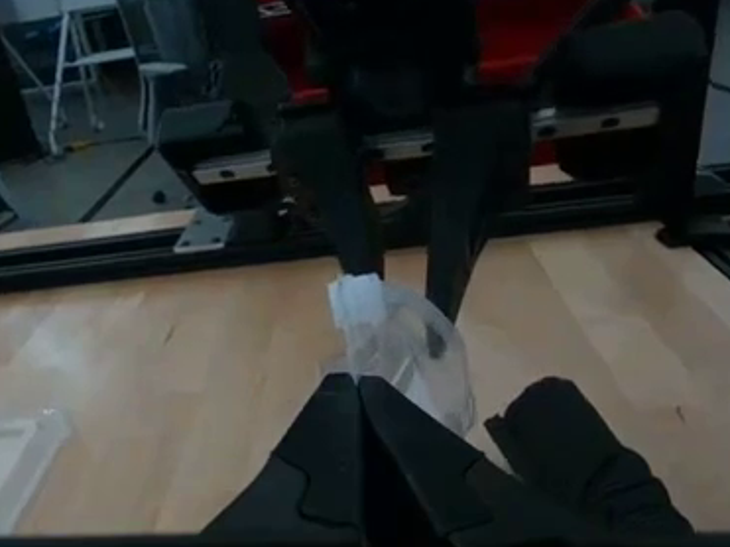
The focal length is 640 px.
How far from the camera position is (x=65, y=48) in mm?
4521

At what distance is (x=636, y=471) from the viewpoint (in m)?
0.272

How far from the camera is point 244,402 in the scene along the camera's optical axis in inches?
16.11

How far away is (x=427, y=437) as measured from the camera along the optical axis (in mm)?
81

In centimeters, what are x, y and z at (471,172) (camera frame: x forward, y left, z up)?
(21.2, -3.4, 3.3)

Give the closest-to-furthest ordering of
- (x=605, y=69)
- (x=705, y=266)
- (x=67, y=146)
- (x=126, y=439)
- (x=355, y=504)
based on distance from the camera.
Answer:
(x=355, y=504), (x=605, y=69), (x=126, y=439), (x=705, y=266), (x=67, y=146)

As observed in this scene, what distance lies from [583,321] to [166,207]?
3012 mm

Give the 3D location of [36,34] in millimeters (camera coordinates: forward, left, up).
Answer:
(4475, 2390, 1740)

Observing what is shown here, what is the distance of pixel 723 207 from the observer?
582 millimetres

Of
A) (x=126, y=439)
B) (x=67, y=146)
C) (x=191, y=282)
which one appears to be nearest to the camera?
(x=126, y=439)

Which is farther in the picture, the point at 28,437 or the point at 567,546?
the point at 28,437

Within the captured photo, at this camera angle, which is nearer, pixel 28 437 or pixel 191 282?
pixel 28 437

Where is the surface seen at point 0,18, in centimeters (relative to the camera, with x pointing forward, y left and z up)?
(429.0, 255.2, 178.9)

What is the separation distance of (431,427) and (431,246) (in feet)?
0.427

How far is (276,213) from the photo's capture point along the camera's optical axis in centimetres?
64.1

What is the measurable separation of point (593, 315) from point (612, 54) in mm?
278

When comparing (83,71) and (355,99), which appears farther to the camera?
(83,71)

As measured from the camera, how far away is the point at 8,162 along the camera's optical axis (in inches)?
163.15

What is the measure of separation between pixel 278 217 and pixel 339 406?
553 mm

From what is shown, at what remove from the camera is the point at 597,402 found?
1.235 feet

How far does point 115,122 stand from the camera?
470.0 cm

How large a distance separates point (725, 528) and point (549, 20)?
6.575ft

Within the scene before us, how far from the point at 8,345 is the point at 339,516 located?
0.542 m
